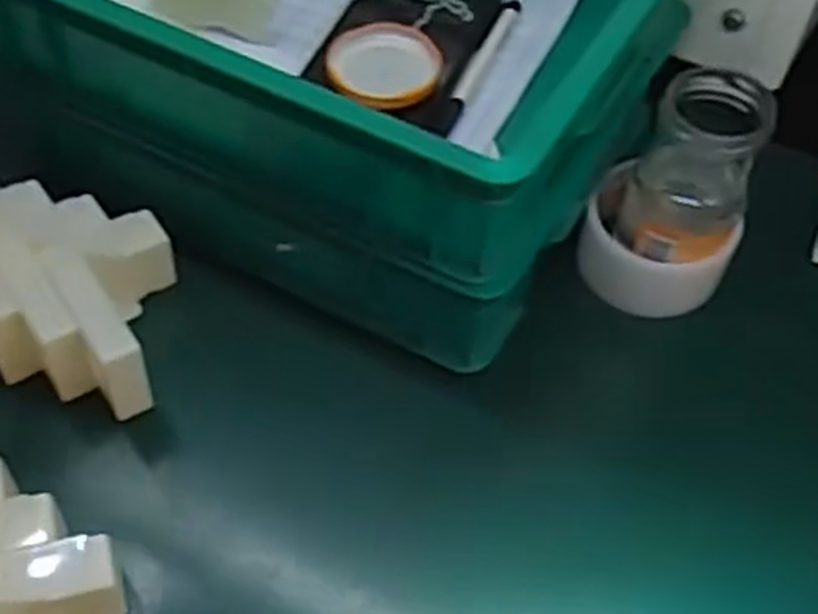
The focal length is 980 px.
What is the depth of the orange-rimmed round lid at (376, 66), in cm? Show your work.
Edge pixels: (323, 66), (442, 66)
Real span across the view ≈ 6.3 cm
Apparent span = 442 − 323 = 119 px
Depth = focal length × real span ÷ apparent span = 980 × 6.3 ÷ 119 = 51.9 cm
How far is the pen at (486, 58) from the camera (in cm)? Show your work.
Edge pixels: (517, 0), (457, 102)
Real span across the view ≈ 6.7 cm
Apparent span = √((517 − 457)² + (102 − 0)²) = 118 px
Depth = focal length × real span ÷ apparent span = 980 × 6.7 ÷ 118 = 55.6 cm
